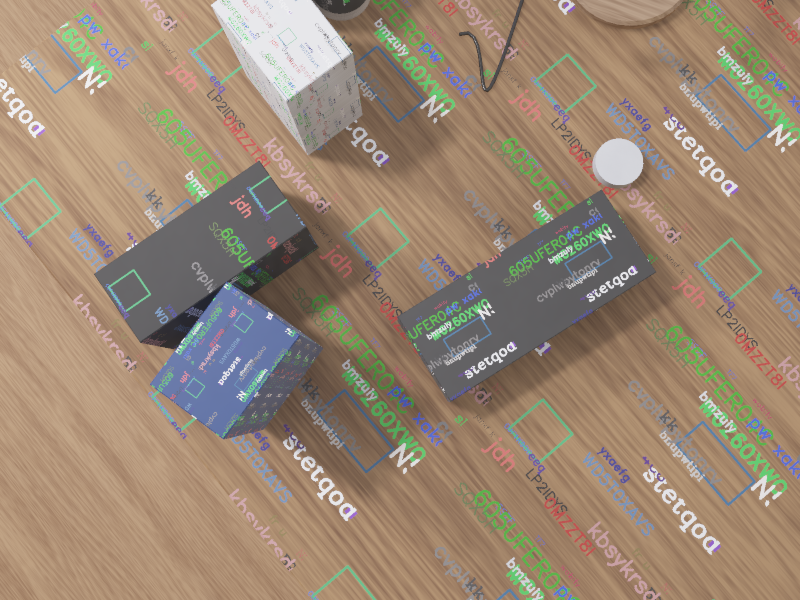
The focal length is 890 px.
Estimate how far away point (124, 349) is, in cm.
78.9
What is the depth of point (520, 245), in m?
0.743
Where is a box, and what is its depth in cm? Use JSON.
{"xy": [236, 365], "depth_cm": 61.3}
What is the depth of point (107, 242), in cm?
79.9
